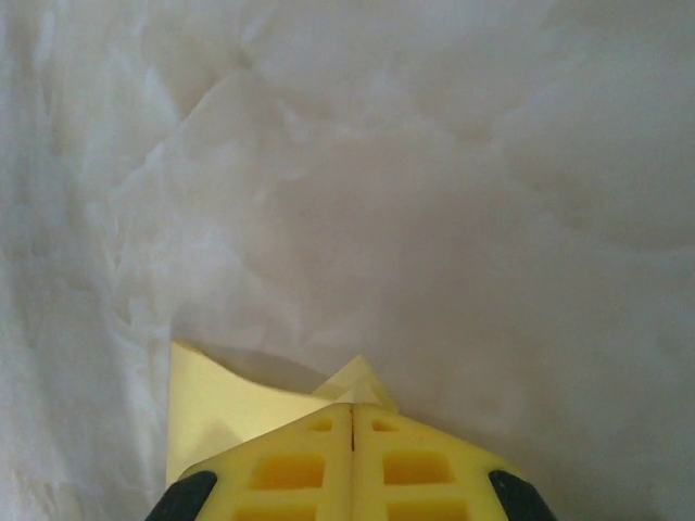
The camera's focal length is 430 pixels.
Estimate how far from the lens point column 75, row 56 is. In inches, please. 6.5in
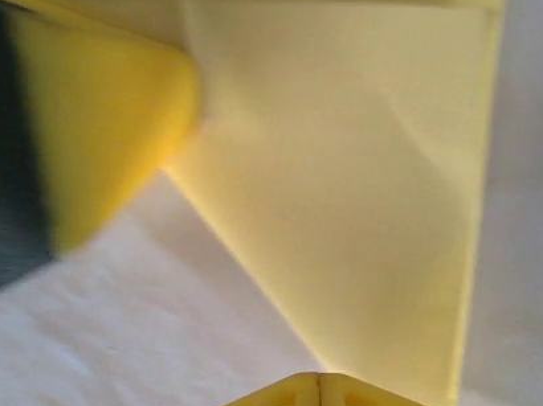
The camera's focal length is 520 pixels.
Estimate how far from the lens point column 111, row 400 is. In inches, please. 6.0in
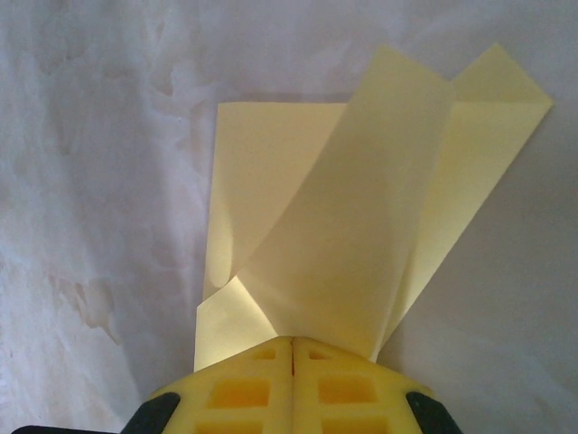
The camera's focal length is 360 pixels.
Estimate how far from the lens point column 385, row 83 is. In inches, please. 2.9in
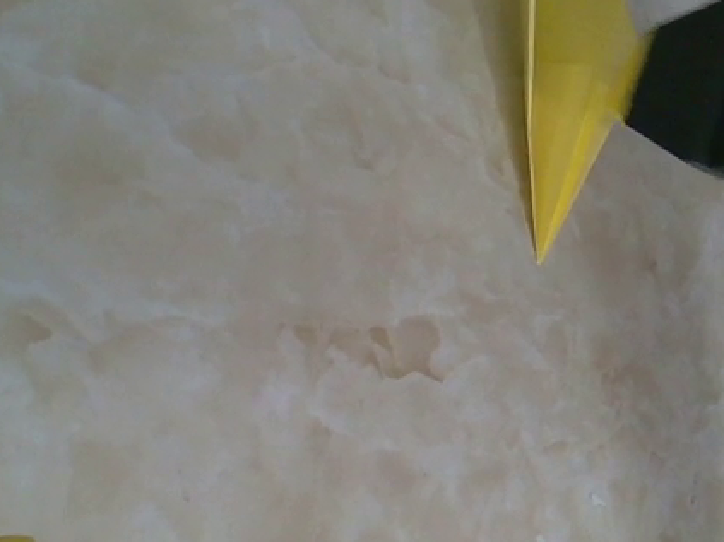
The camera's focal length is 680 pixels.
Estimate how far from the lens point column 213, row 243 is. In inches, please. 9.0in
